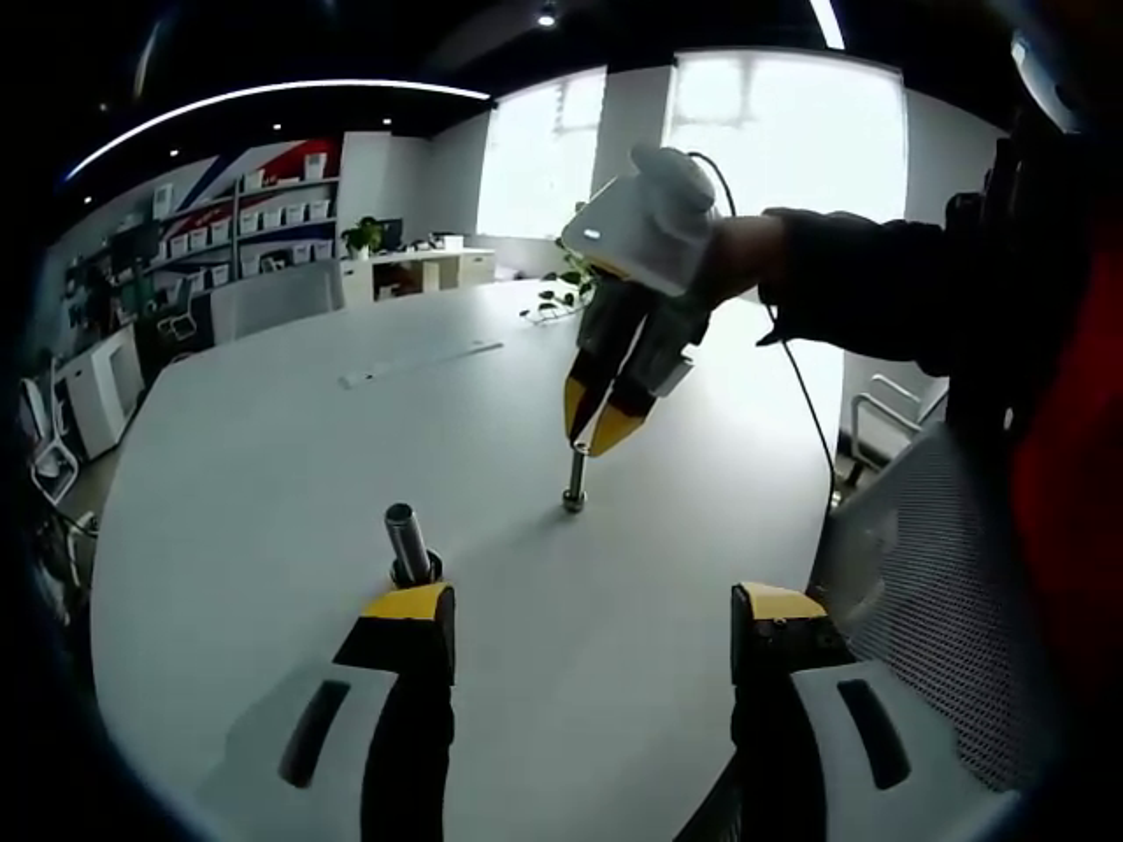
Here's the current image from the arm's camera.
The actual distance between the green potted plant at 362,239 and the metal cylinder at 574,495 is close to 331 centimetres.
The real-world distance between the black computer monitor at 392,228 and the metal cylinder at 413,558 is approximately 387 centimetres.
